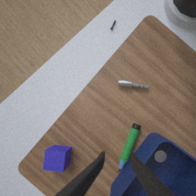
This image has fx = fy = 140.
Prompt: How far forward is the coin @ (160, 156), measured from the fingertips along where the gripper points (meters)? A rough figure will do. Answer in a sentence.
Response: The forward offset of the coin @ (160, 156) from the gripper's fingertips along the approach axis is 0.10 m.

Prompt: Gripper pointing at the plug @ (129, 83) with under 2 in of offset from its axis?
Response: No.

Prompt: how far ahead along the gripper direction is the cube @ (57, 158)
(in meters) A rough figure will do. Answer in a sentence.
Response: Counting only the direction the gripper points, the cube @ (57, 158) is ahead of the jaw tips by 0.07 m.

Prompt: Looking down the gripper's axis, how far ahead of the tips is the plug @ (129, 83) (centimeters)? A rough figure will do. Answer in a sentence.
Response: The approach depth from the fingertips to the plug @ (129, 83) is about 9 cm.

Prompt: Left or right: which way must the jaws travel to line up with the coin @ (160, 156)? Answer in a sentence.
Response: To bring the tool in line with the coin @ (160, 156), nudge it right.

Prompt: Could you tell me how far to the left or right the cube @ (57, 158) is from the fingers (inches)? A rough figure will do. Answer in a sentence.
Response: The left-right offset of the cube @ (57, 158) with respect to the end effector is 4 in to the left.

